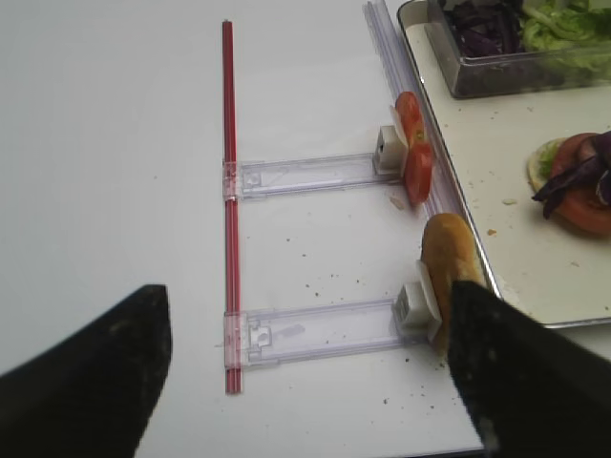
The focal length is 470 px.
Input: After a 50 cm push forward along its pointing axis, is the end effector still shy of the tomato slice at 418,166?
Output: No
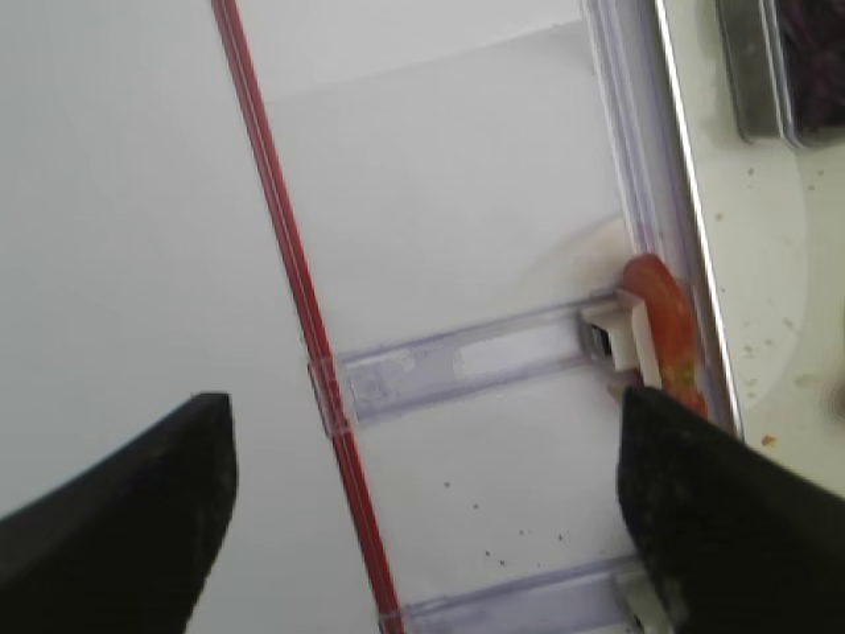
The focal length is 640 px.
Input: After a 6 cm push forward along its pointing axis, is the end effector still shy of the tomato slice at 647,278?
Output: Yes
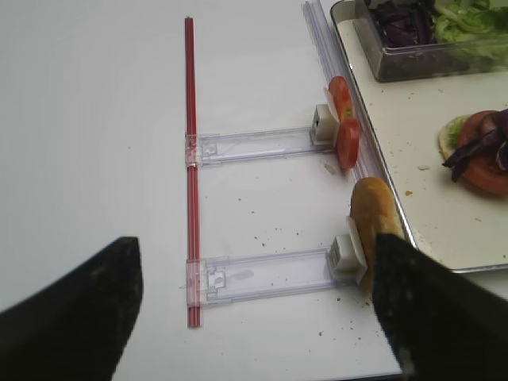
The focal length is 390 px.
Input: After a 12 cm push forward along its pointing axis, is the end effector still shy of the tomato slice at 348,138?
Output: Yes
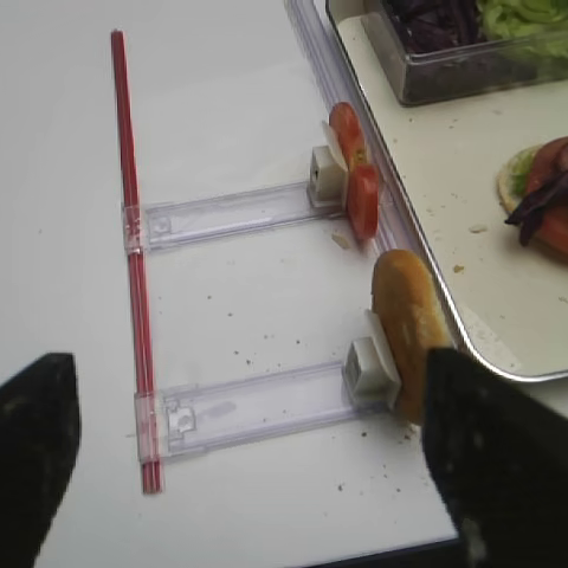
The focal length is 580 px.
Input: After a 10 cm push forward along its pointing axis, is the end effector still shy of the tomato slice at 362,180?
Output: Yes
